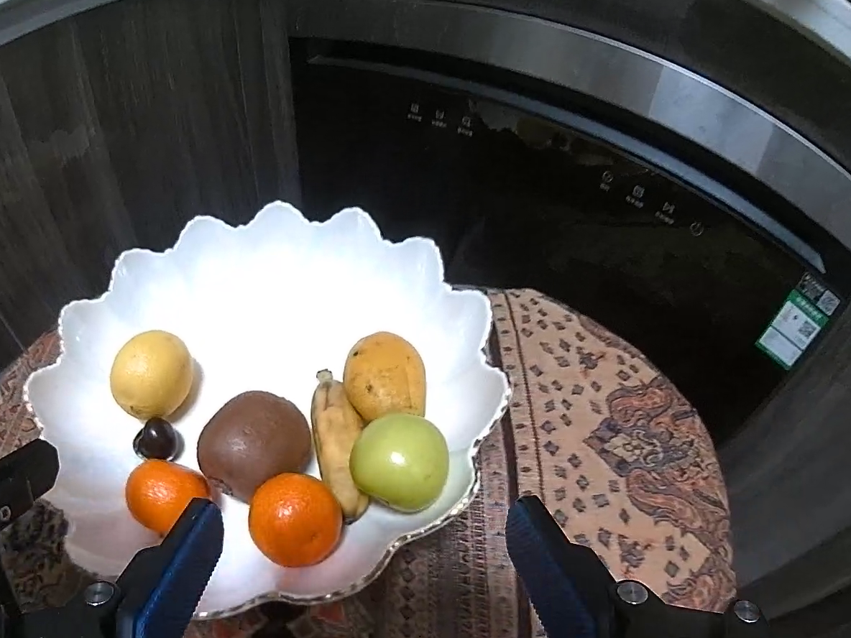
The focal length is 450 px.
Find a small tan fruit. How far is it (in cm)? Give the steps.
Position in the image: (383, 365)
Edges: (344, 380), (424, 371)
Span in pixels = √((424 − 344)² + (380 − 371)²) = 81 px
Real span ≈ 4.6 cm
Depth = focal length × real span ÷ span in pixels = 450 × 4.6 ÷ 81 = 25.6 cm
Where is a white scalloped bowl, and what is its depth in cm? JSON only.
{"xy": [271, 300], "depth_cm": 32.3}
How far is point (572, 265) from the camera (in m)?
0.369
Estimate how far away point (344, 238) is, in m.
0.313
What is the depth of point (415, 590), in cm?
22.0
